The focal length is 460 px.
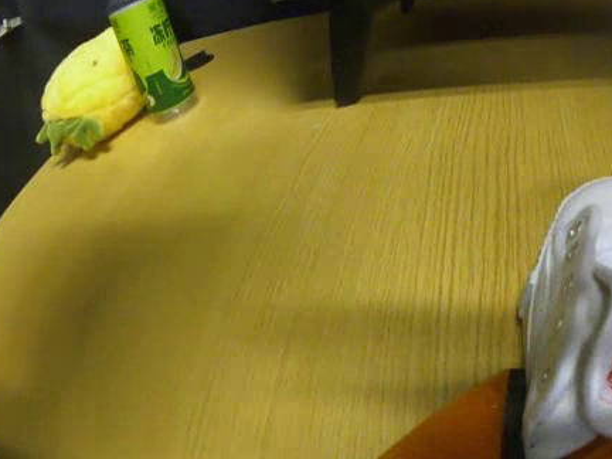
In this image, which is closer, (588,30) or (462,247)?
(462,247)

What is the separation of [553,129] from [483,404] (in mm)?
236

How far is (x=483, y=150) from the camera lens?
279 mm

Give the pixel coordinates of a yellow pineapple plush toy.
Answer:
[88,102]

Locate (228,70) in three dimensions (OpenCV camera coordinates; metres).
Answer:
(-0.115, -0.217, 0.562)

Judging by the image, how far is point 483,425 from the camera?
10.7cm

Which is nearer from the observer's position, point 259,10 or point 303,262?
point 303,262

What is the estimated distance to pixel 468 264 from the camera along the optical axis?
0.22 meters

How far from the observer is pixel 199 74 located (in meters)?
0.59

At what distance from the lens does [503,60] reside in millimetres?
363

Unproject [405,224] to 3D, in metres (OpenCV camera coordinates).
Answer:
(0.056, -0.003, 0.258)

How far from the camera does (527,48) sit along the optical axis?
36.7 cm

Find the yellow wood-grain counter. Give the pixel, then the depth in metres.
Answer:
[255, 278], 0.272 metres

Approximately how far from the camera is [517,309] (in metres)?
0.19

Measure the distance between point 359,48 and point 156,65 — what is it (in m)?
0.23

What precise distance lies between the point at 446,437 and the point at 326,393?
0.343ft

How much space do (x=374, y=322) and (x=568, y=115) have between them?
0.21 meters

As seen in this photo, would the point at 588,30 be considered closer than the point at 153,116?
Yes

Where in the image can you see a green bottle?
(150,37)

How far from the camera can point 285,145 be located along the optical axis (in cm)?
36.9
